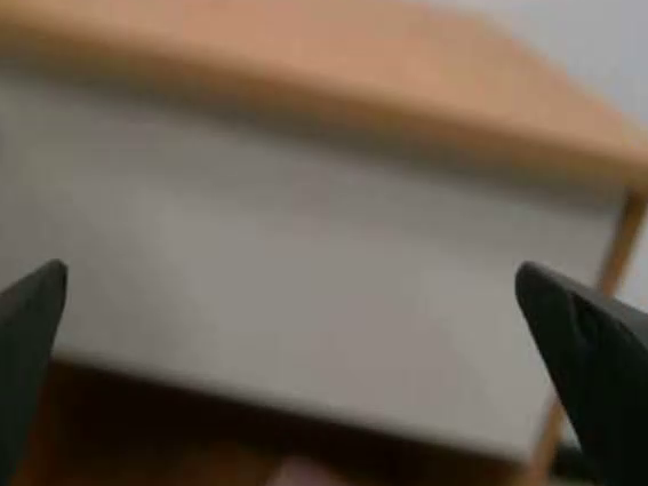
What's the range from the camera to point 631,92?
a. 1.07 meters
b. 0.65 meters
b
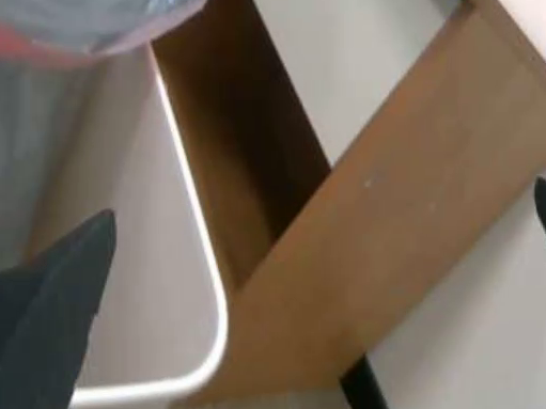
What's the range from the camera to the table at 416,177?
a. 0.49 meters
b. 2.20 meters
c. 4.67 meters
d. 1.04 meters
a
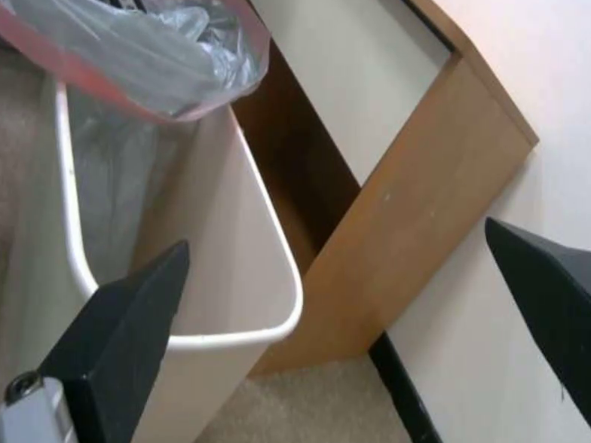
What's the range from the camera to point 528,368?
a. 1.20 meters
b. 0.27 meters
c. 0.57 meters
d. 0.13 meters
c
